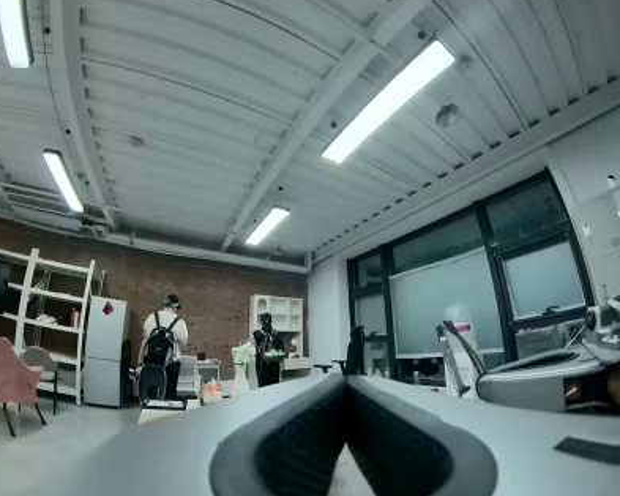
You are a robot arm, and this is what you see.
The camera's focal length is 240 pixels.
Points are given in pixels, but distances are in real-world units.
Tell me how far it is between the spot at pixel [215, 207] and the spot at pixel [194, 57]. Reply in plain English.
roughly 223 centimetres

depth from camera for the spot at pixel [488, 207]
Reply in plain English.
The camera is 254 centimetres from the spot at pixel [488, 207].

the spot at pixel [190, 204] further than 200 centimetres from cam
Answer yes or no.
Yes

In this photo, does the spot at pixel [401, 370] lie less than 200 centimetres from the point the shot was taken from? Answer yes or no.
No

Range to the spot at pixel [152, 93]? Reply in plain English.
About 165 centimetres.

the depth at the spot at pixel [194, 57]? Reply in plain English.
142 centimetres, roughly.

